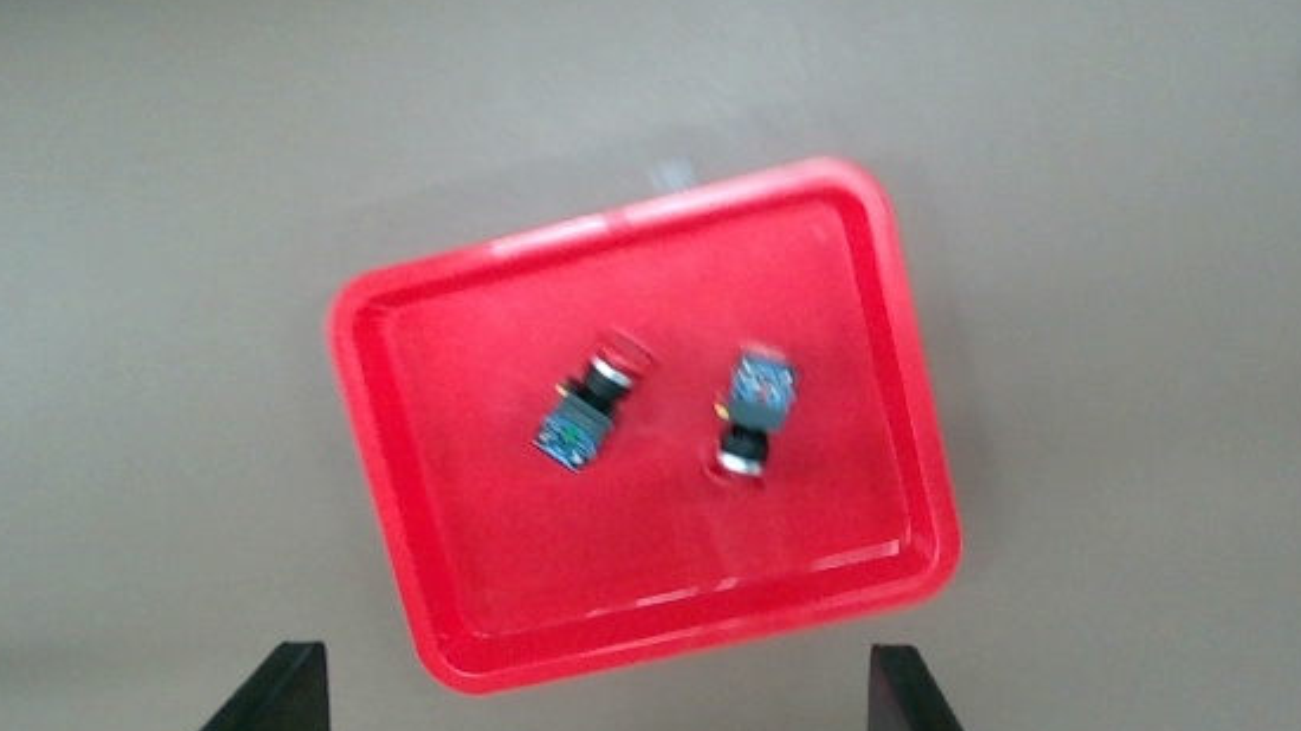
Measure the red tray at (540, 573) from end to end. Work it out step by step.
Real span ≈ 33.1 cm
Opposite edges: (374, 495), (924, 366)
Span in the image = sqrt((924 - 374)^2 + (495 - 366)^2) = 565 px
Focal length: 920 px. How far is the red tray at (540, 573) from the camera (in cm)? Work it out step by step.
Distance = focal length * real span / span in the image = 920 * 33.1 / 565 = 53.9 cm
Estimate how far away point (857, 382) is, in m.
0.55
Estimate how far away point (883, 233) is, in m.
0.51
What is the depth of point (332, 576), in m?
0.58
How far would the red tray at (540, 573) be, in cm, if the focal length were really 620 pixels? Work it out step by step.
Distance = focal length * real span / span in the image = 620 * 33.1 / 565 = 36.3 cm
